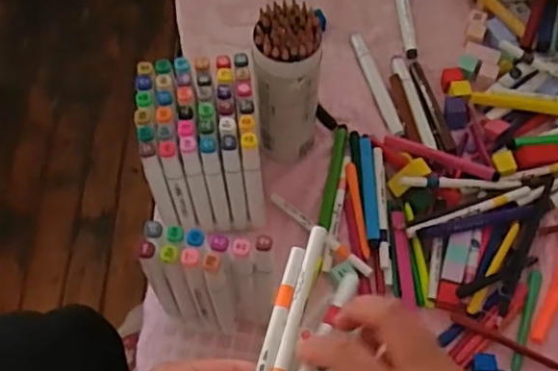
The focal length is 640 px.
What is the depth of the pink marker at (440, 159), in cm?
67.7
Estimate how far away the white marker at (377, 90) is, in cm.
73.4
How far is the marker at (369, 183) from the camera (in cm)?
66.9
